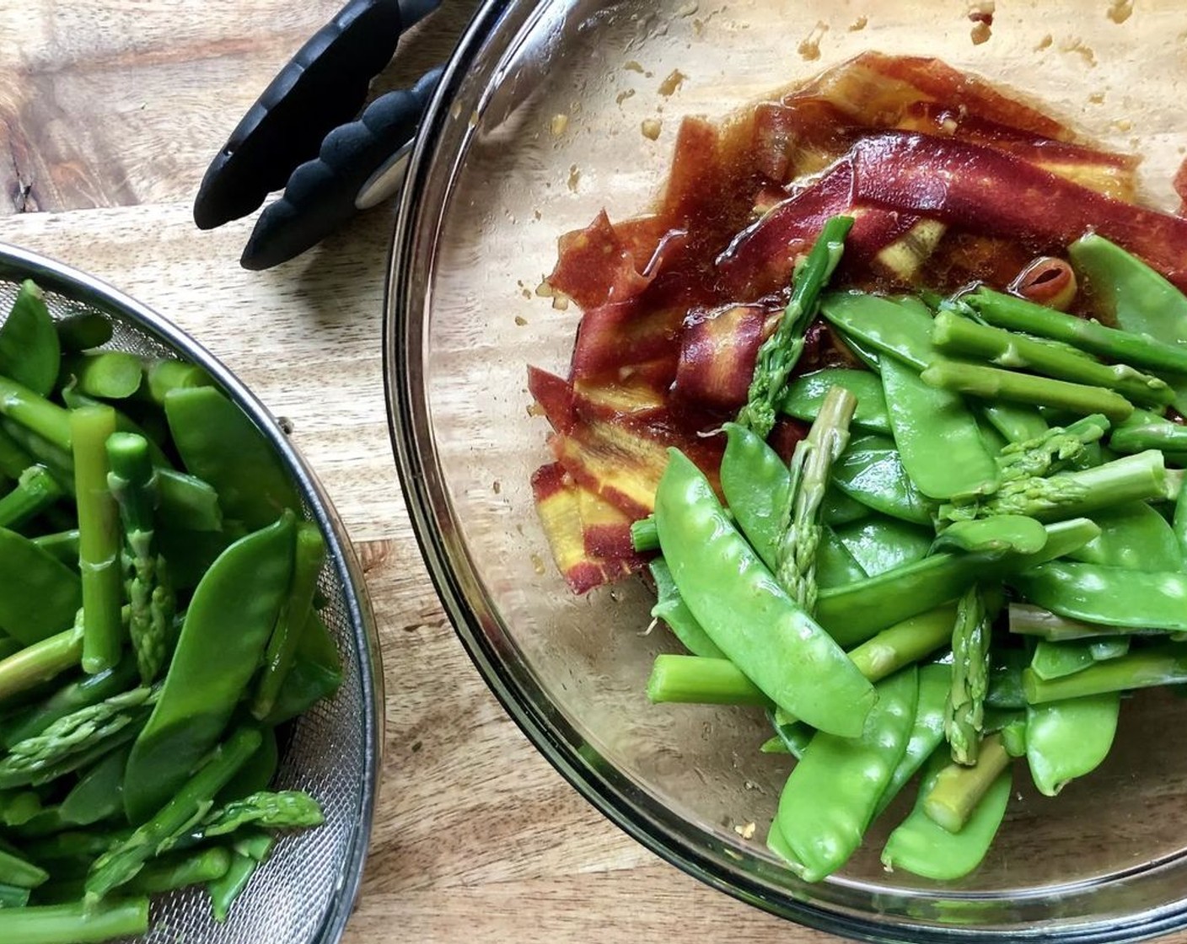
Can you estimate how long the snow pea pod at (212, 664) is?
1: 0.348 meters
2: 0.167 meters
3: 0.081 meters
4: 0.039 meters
3: 0.081 meters
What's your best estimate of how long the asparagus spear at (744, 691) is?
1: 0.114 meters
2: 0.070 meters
2: 0.070 meters
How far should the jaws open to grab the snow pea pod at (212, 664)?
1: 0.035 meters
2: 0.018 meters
2: 0.018 meters
